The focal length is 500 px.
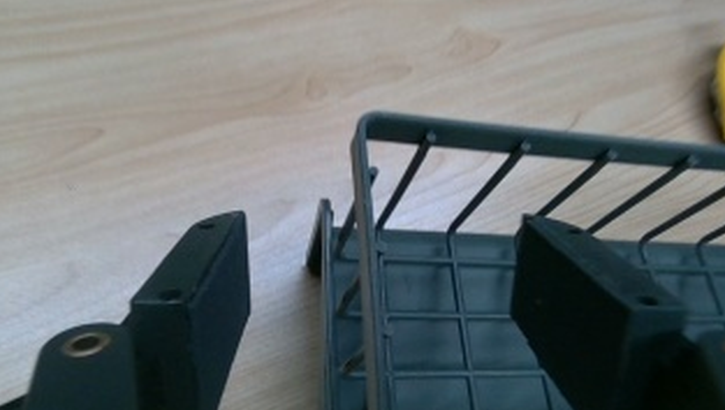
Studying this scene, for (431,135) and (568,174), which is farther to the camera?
(568,174)

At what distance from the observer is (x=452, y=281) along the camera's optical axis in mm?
206

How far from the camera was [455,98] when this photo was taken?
28.4 centimetres

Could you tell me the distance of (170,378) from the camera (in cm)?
6.7

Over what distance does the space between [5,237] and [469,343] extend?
0.616 feet

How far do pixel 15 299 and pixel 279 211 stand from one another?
0.109 meters

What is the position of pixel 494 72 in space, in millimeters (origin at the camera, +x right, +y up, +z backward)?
(77, 77, -301)

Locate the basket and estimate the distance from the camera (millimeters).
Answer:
(559,147), 144 millimeters

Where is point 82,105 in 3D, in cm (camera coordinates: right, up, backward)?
(-13.1, 4.7, -22.8)

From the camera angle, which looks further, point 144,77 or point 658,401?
point 144,77

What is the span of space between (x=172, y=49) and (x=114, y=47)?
1.10 inches

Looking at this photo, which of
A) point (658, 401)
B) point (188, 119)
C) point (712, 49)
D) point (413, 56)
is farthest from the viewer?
point (712, 49)

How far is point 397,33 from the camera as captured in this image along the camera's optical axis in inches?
11.73

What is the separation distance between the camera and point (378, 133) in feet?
0.438

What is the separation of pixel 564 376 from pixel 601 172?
0.228 meters

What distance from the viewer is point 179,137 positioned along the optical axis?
232 millimetres

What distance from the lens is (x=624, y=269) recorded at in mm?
76

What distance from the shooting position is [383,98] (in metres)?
0.272
